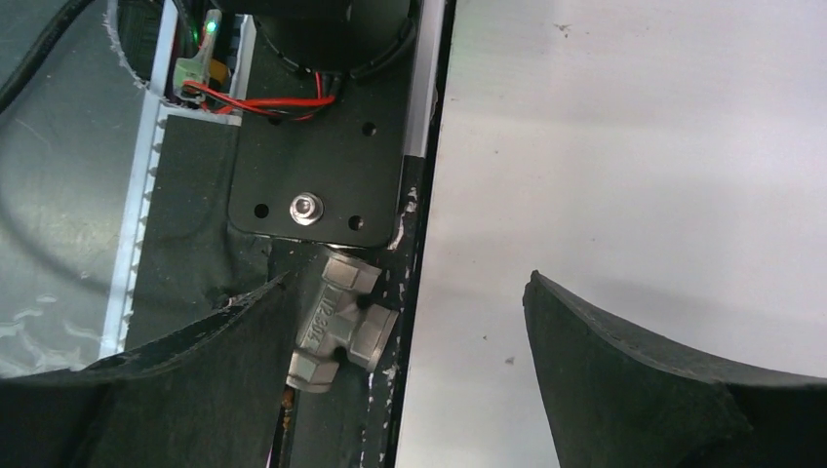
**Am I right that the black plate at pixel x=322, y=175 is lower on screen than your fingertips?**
no

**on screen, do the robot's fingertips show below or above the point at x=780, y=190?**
below

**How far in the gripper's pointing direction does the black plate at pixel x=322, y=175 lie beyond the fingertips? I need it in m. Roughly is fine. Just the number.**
0.05

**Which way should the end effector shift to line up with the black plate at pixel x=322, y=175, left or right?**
left

